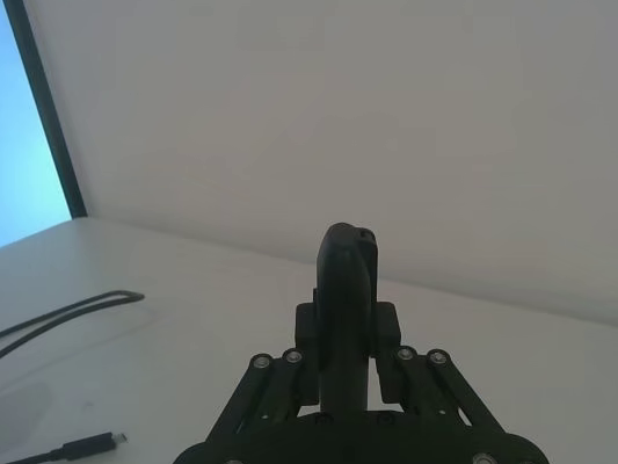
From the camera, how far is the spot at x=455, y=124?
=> 14.8 in
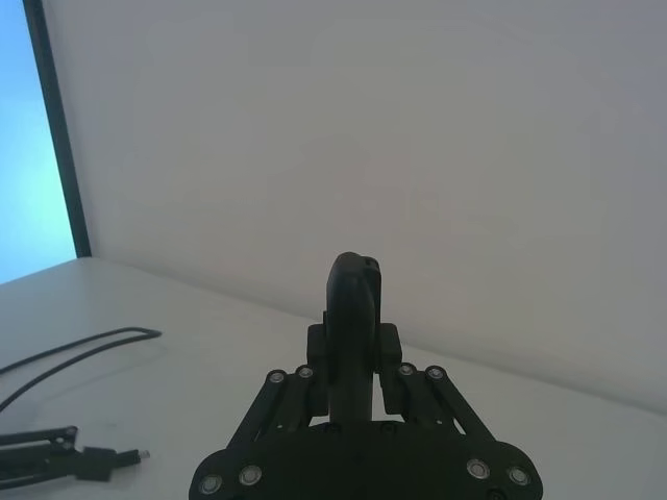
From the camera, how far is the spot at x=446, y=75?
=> 15.3 in
